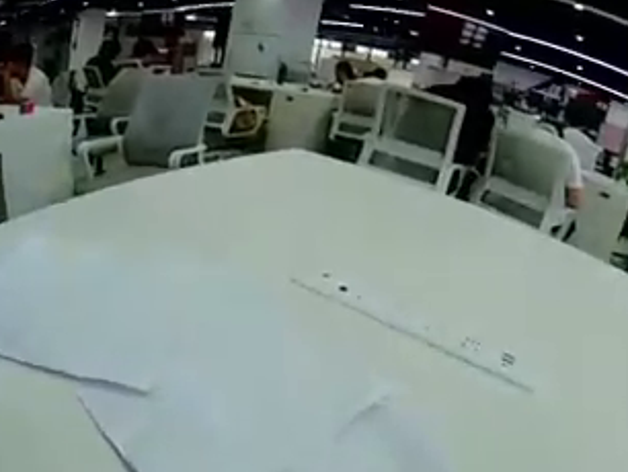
camera depth of the spot at pixel (95, 15) (feet): 19.8
the spot at pixel (458, 15) depth (from camera) (feet): 8.2
distance the spot at pixel (573, 5) to the spot at pixel (471, 52) (feet): 8.9
